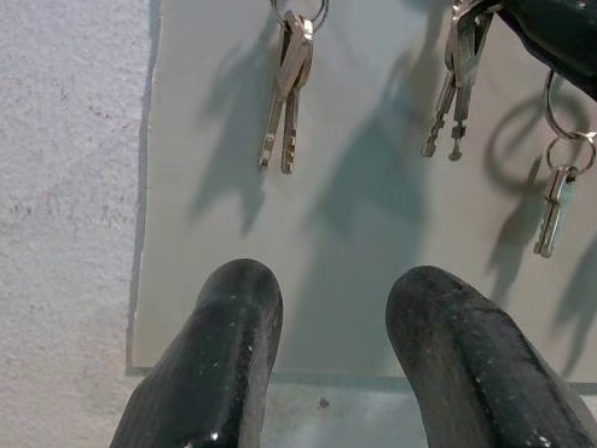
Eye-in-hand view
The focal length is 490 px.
Tell me the distance from the viewpoint to the spot at pixel (357, 115).
[1] 19.4 cm [2] 27.2 cm
Answer: [1]
is the single silver key at (554, 196) closer than 12 cm to the camera
[1] Yes [2] No
Answer: [2]
What is the direct line distance between the single silver key at (554, 196) and the spot at pixel (198, 99)?
[1] 8.5 cm [2] 15.7 cm
Answer: [2]
